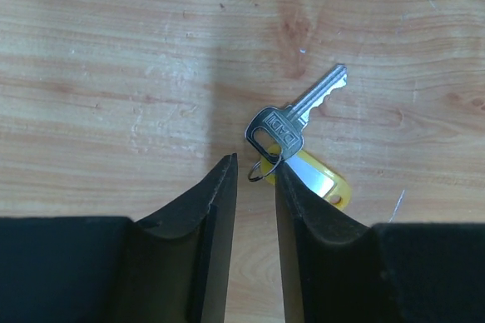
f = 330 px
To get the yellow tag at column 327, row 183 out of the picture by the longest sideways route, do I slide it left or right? left
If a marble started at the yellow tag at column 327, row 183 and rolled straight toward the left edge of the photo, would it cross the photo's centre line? yes
